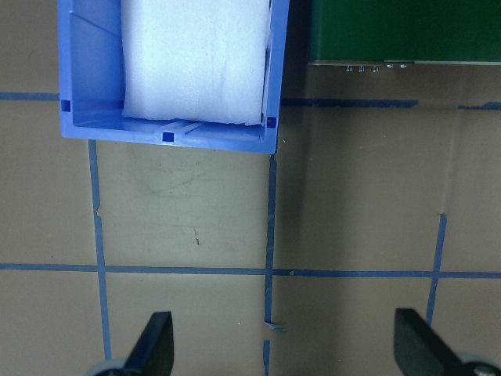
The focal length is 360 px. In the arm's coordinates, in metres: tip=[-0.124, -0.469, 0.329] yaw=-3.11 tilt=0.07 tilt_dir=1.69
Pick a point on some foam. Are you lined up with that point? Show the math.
Foam: pixel (193, 52)
Spot straight below the gripper: (261, 185)
Gap right in the picture ≈ -0.078 m
Gap up in the picture ≈ 0.165 m
Picture right, in the arm's axes = (cos(yaw), sin(yaw)) = (cos(-3.11), sin(-3.11)) = (-1.000, -0.032)
Picture up, in the arm's axes = (-sin(yaw), cos(yaw)) = (0.032, -1.000)
Move = gap right * picture right + gap up * picture up = -0.078 * (-1.000, -0.032) + 0.165 * (0.032, -1.000) = (0.083, -0.163) m
Goal = tip + move = (-0.124, -0.469) + (0.083, -0.163) = (-0.041, -0.632) m
Length of the move = sqrt(0.083^2 + (-0.163)^2) = 0.183 m
Lined up (within 0.02 m)? 0.183 >= 0.02, so no
